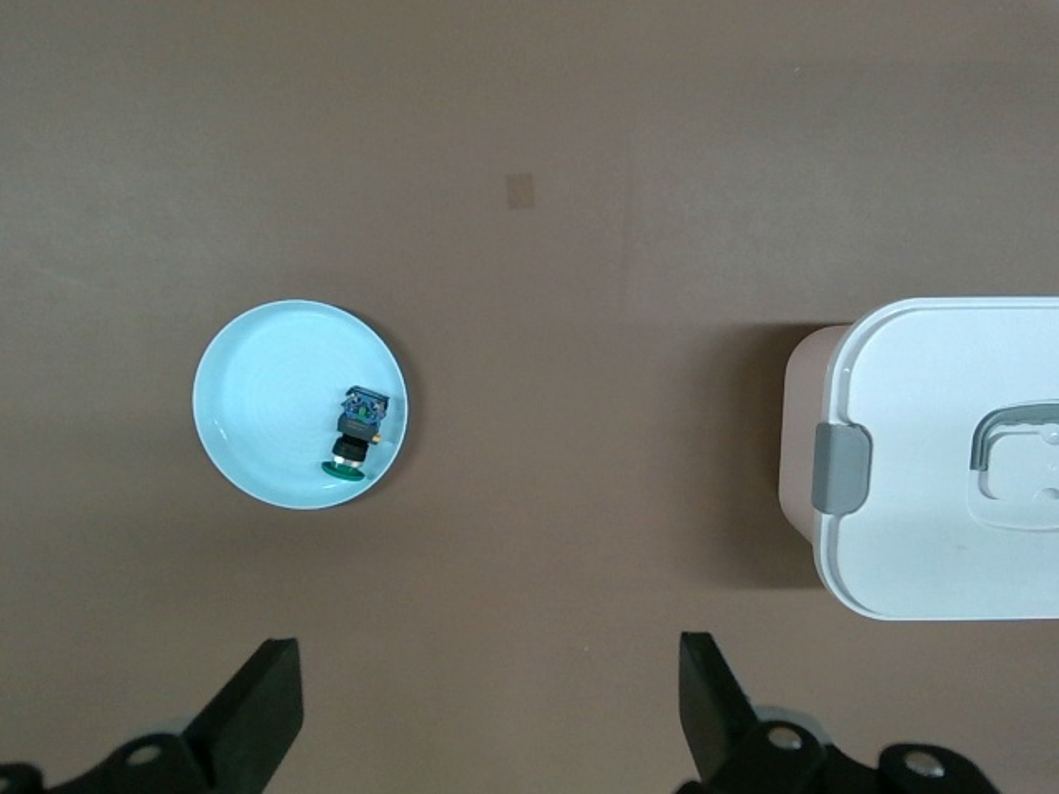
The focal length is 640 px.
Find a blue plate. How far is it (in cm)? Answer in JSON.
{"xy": [277, 371], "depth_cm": 57.3}
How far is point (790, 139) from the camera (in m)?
0.561
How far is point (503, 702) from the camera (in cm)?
62.9
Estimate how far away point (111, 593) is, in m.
0.597
